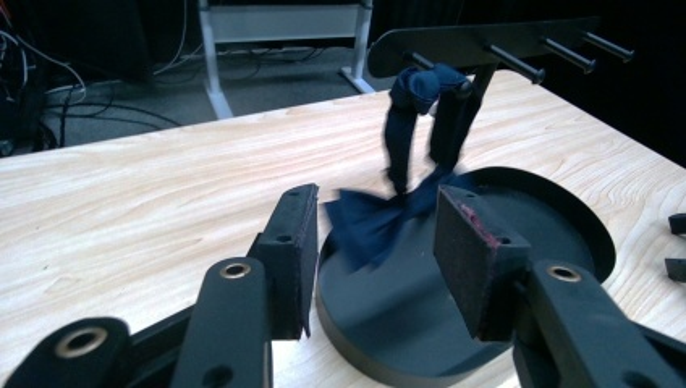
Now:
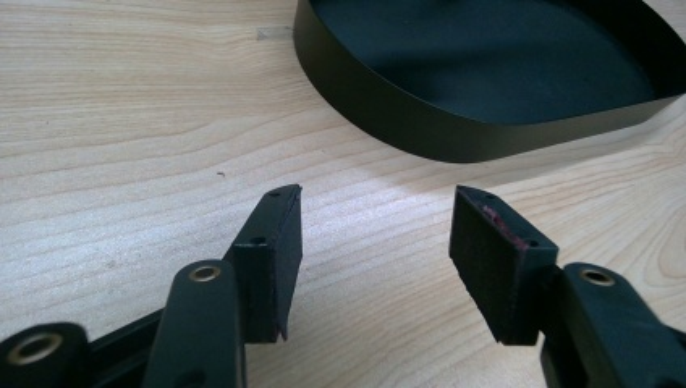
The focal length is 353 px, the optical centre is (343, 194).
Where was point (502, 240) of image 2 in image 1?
on the gripper
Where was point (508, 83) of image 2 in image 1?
hidden
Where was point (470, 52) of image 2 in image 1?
[440, 274]
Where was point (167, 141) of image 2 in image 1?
out of view
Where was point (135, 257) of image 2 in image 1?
out of view
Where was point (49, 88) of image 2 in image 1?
out of view
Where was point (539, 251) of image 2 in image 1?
on the gripper
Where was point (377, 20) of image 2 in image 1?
[370, 268]
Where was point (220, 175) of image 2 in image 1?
out of view
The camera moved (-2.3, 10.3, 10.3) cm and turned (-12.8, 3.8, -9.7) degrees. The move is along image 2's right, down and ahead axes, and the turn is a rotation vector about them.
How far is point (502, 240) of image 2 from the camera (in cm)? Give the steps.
Same point in image 1: it moves with the camera, so can't triangulate
Depth by eye ≈ 7.6 cm
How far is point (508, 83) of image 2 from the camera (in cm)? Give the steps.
Same point in image 1: hidden, so can't triangulate
Depth by eye ≈ 21.9 cm
